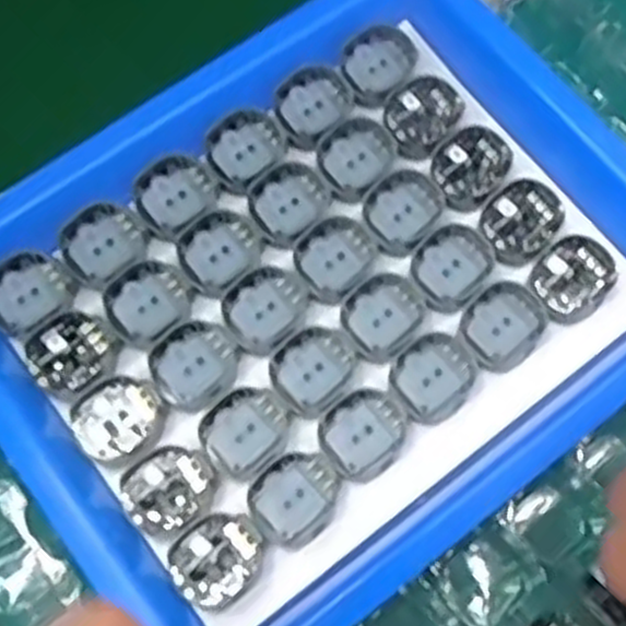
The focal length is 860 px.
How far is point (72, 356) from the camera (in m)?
0.273
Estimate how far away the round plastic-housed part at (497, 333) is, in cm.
28.2
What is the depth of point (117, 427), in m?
0.266
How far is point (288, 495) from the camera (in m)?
0.261
